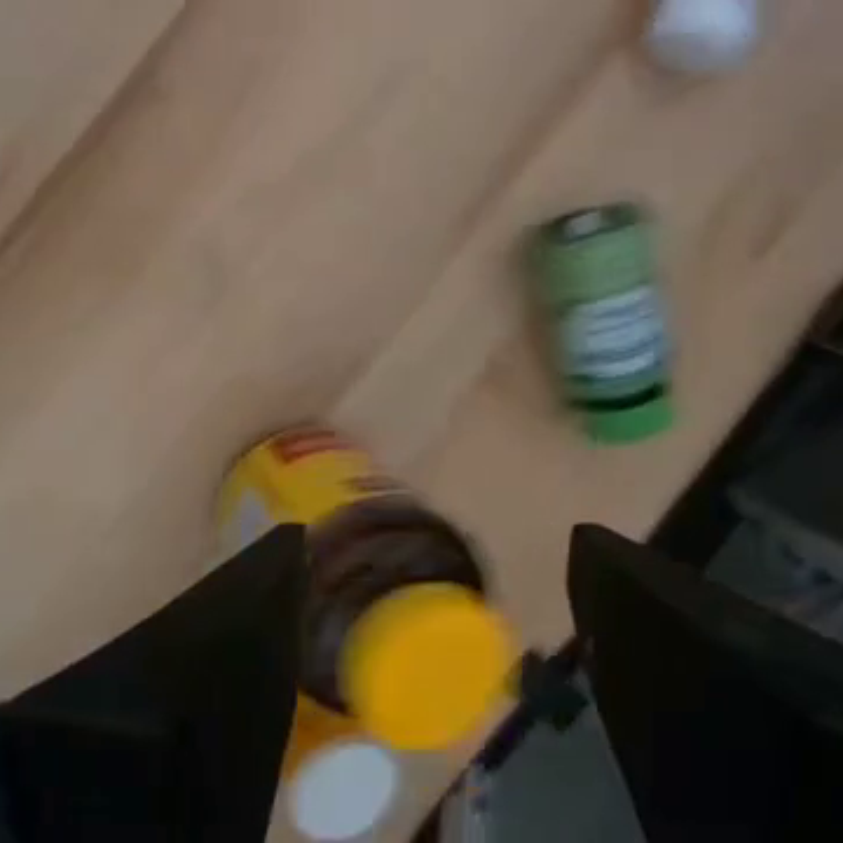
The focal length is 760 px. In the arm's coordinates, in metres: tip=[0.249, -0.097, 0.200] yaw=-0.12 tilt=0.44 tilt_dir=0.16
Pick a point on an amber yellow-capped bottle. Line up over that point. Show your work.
Amber yellow-capped bottle: at (354, 614)
Where the gripper would land: (184, 368)
Error right in the image ≈ 0.025 m
Error up in the image ≈ -0.057 m
Image right, in the arm's axes = (cos(yaw), sin(yaw)) = (cos(-0.12), sin(-0.12)) = (0.993, -0.120)
Image up, in the arm's axes = (-sin(yaw), cos(yaw)) = (0.120, 0.993)
Move = error right × image right + error up × image up = 0.025 × (0.993, -0.120) + (-0.057) × (0.120, 0.993) = (0.018, -0.060) m
Goal = tip + move = (0.249, -0.097) + (0.018, -0.060) = (0.267, -0.157) m
Length of the move = √(0.018² + (-0.060)²) = 0.063 m
Lined up already (within 0.02 m)? 0.063 ≥ 0.02, so no
